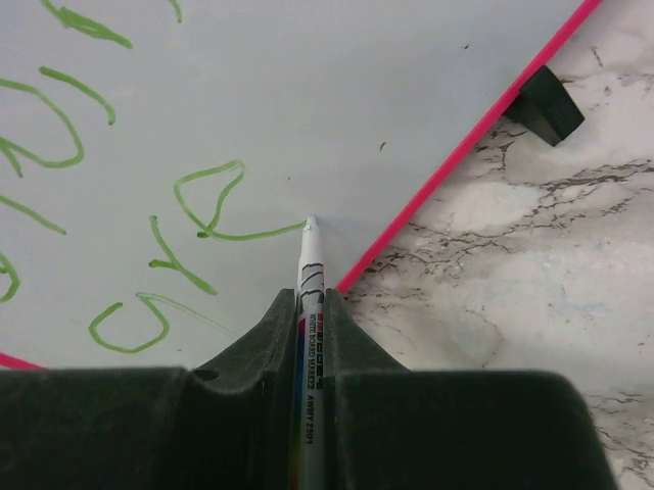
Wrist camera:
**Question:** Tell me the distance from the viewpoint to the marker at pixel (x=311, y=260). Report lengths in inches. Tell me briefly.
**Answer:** Maybe 6 inches.

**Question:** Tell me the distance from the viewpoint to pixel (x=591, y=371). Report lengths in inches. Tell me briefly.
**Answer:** Maybe 7 inches.

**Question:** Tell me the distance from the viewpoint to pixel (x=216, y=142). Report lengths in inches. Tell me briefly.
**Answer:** Maybe 6 inches.

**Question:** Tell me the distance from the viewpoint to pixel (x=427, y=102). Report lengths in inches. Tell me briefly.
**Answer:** Maybe 7 inches.

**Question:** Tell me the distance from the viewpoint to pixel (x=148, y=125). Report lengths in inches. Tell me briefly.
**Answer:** Maybe 6 inches.

